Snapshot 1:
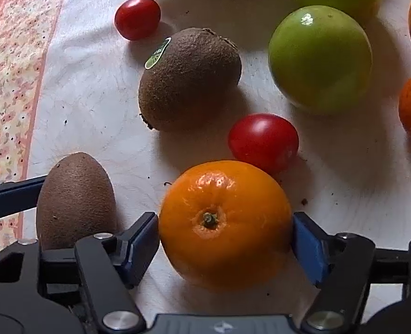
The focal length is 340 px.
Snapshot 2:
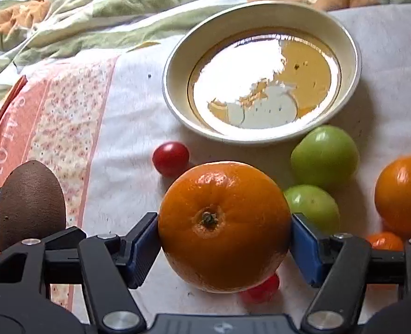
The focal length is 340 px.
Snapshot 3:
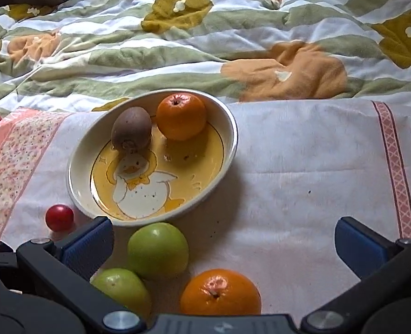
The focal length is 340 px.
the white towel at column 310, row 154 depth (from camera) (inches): 14.4
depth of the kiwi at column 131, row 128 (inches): 15.7
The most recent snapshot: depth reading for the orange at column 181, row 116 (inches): 15.3
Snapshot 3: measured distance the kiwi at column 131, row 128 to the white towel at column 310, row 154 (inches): 8.1
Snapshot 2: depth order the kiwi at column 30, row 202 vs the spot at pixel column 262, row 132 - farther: spot at pixel column 262, row 132
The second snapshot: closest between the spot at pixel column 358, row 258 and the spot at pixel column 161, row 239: spot at pixel column 358, row 258
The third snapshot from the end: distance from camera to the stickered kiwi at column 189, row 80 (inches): 6.7
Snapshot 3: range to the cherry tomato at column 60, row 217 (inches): 14.2
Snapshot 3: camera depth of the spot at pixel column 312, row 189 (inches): 13.3
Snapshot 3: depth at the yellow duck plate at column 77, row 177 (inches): 15.3
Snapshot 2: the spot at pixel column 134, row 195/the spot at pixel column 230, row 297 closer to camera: spot at pixel column 230, row 297
